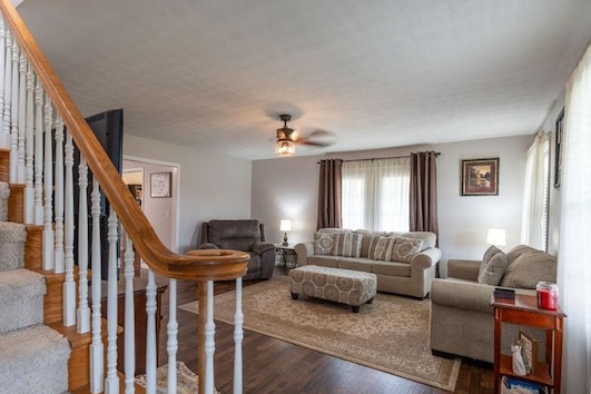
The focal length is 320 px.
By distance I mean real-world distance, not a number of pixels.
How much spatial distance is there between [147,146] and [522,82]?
5023 millimetres

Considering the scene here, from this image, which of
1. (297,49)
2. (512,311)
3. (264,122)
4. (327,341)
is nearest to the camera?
(512,311)

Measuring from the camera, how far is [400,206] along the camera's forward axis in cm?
572

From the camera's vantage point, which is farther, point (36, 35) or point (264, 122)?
point (264, 122)

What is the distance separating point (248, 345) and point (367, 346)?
1.06 metres

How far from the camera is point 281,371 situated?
2.34 meters

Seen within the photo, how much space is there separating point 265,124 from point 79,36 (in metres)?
2.38

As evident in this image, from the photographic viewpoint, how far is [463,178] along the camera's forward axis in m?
5.26

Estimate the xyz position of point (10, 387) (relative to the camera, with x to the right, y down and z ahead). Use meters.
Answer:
(-0.91, 0.61, 0.96)

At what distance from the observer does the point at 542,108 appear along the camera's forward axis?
3.60 m

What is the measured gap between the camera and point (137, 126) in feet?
14.6

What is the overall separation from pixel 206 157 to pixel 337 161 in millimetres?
2601

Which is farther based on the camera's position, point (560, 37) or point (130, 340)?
point (560, 37)

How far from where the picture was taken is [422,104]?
11.4 feet

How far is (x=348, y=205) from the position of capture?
621 centimetres

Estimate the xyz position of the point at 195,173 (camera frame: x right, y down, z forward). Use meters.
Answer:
(-1.93, -0.45, 6.06)

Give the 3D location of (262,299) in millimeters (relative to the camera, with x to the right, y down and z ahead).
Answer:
(-446, 1367, 4117)

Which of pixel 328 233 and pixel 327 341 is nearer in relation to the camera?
pixel 327 341

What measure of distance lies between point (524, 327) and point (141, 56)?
3.51 metres

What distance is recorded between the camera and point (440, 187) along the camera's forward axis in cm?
545

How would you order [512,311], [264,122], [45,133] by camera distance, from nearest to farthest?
[45,133] < [512,311] < [264,122]

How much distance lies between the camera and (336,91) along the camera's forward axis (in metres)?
3.12

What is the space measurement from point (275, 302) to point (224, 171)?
139 inches
